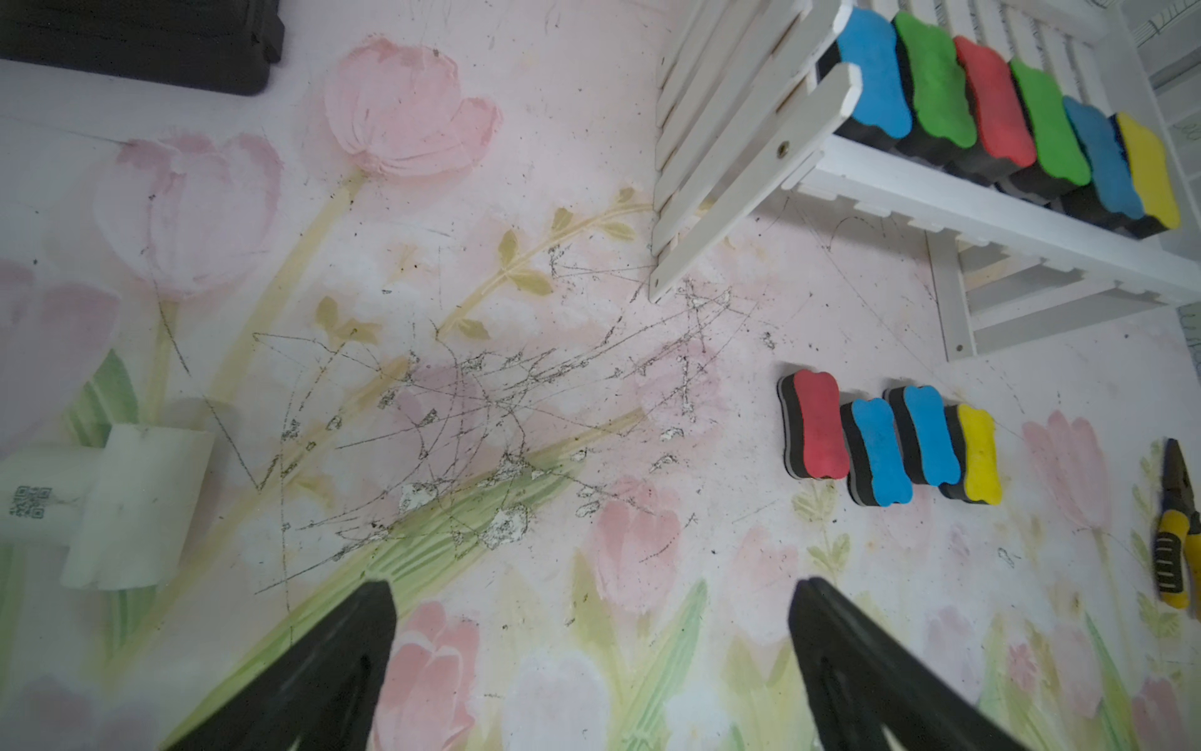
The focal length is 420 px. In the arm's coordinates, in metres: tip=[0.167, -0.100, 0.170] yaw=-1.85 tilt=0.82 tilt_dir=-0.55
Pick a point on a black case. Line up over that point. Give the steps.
Black case: pixel (210, 45)
Spot straight below the gripper: (517, 548)
Offset right in the image ≈ -0.180 m
Offset up in the image ≈ 0.241 m
Image right, in the arm's axes = (cos(yaw), sin(yaw)) = (cos(-1.85), sin(-1.85)) = (-0.276, -0.961)
Image up, in the arm's axes = (-sin(yaw), cos(yaw)) = (0.961, -0.276)
Move = offset right * image right + offset up * image up = -0.180 * (-0.276, -0.961) + 0.241 * (0.961, -0.276) = (0.281, 0.106) m
Target = tip + move = (0.167, -0.100) + (0.281, 0.106) = (0.448, 0.006) m
Distance to move = sqrt(0.281^2 + 0.106^2) = 0.300 m
Lined up before moving (within 0.02 m)? 0.300 >= 0.02, so no
